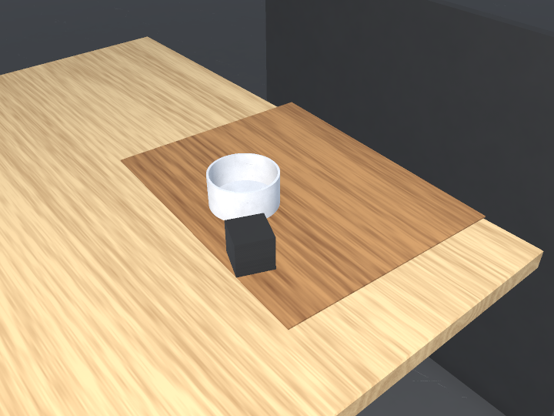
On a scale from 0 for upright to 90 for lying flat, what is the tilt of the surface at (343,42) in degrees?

0 degrees

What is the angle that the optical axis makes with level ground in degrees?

36 degrees

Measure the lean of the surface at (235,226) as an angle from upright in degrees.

90 degrees

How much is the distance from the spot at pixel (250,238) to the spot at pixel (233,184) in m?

0.161 m

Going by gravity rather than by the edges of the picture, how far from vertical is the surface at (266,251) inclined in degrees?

0 degrees

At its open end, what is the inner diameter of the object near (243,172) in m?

0.081 m

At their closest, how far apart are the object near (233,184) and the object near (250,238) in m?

0.041 m

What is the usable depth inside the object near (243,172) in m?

0.038 m

